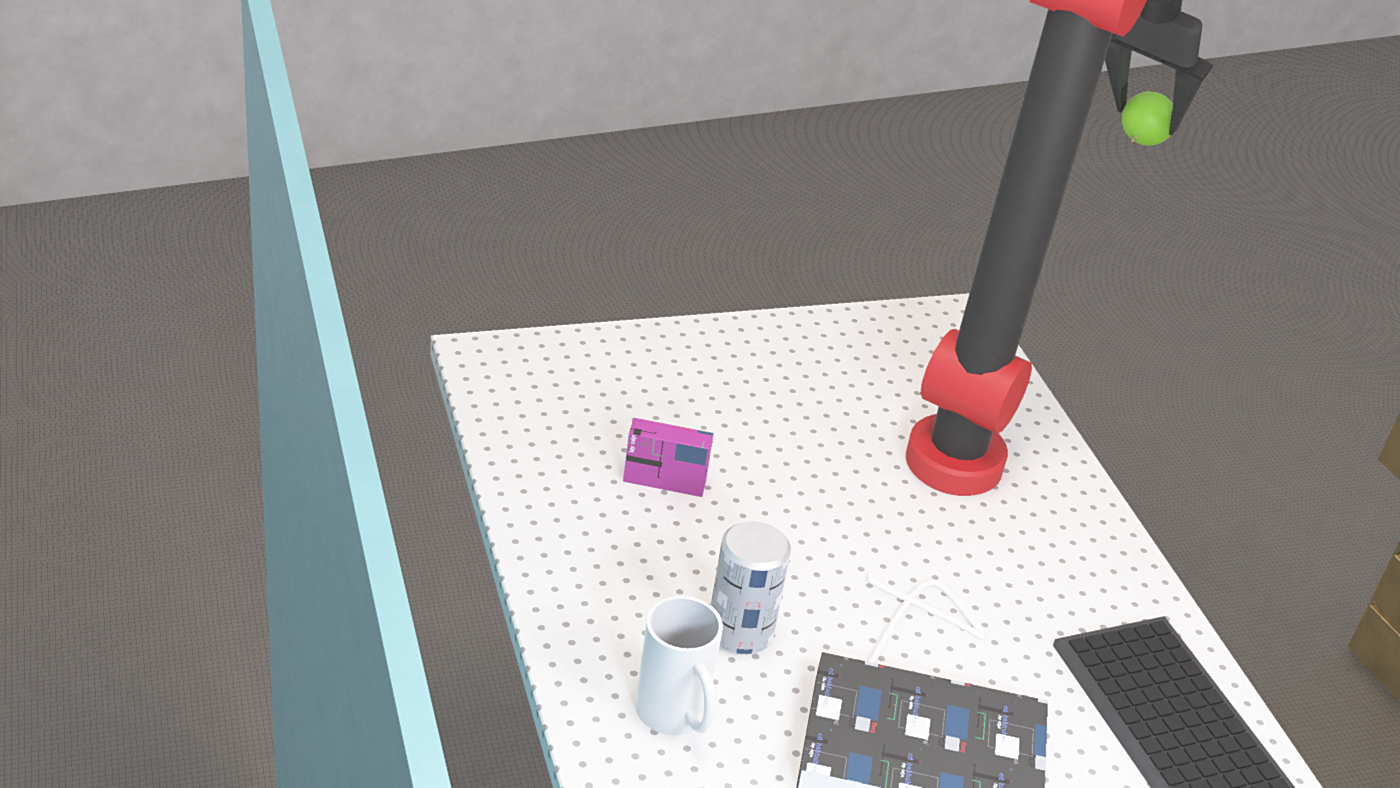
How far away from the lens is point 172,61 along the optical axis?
12.234ft

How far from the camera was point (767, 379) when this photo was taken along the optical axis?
208.7cm

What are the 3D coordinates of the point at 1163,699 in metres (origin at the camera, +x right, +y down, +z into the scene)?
(0.448, 0.295, 1.737)

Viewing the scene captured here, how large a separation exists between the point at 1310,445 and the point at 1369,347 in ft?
1.44

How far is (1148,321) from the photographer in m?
3.94

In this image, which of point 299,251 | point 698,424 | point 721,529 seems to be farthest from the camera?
point 698,424

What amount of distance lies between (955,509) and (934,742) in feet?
1.22

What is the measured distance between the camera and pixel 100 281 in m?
3.61

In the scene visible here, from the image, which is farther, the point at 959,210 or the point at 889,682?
the point at 959,210

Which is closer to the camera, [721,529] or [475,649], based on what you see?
[721,529]

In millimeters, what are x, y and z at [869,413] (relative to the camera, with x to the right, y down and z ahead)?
(194, 22, 2059)

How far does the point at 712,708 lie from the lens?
62.34 inches

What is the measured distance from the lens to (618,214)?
4023 mm

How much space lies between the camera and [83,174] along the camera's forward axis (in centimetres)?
380.2

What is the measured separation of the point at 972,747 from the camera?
163.2 cm

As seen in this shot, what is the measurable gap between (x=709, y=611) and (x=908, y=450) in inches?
17.39

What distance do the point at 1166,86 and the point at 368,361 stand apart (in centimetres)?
244.6
